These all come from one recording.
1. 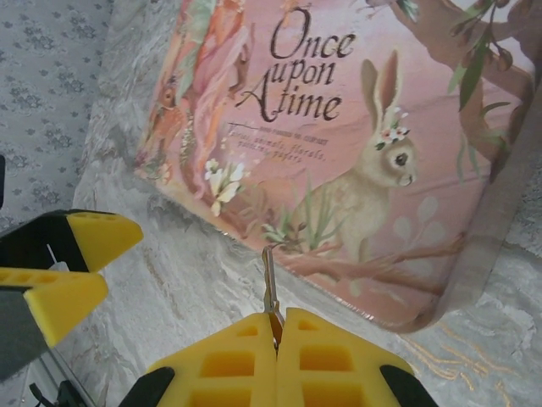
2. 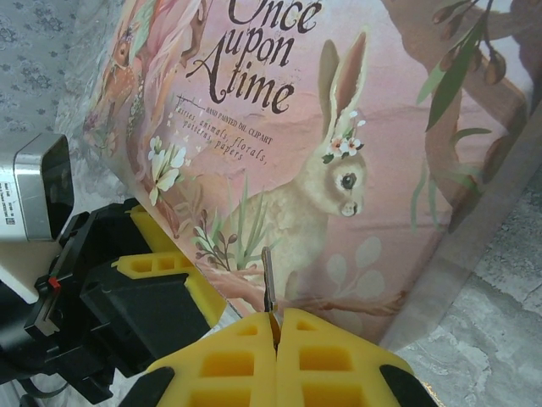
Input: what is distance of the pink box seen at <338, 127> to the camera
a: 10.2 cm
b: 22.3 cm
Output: a
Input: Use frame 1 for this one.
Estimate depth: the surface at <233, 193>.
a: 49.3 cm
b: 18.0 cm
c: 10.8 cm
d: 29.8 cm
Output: b
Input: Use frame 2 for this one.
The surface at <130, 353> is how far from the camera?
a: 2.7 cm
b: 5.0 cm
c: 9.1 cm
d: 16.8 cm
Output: d
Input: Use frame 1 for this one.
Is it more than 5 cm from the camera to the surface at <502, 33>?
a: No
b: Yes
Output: b
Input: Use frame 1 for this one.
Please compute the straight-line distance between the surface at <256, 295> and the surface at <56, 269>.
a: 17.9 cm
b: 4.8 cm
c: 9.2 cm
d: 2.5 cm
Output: a
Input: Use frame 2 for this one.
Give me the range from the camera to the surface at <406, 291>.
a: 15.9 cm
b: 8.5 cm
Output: b
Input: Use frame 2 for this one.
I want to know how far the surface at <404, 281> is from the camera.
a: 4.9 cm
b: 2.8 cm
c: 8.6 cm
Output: c
